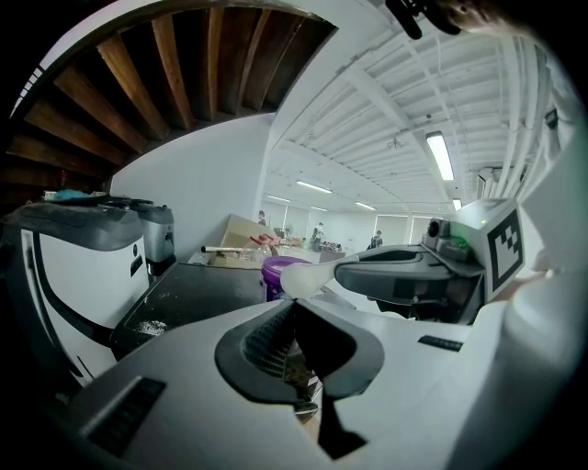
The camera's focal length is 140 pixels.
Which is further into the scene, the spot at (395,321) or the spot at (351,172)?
The spot at (351,172)
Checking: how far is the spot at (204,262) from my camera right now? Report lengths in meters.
About 1.05 m
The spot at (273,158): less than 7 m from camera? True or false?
True
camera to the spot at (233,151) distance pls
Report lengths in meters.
About 1.38 m
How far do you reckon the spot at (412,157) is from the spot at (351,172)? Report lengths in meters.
About 1.38 m
